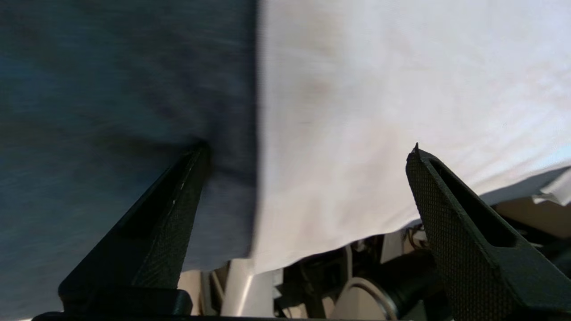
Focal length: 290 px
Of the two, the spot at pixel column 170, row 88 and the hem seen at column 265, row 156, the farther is the hem seen at column 265, row 156.
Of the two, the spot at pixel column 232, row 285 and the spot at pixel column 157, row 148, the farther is the spot at pixel column 232, row 285.
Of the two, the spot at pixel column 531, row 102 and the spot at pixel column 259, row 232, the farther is the spot at pixel column 531, row 102.
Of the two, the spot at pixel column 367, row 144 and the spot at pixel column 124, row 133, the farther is the spot at pixel column 367, row 144.
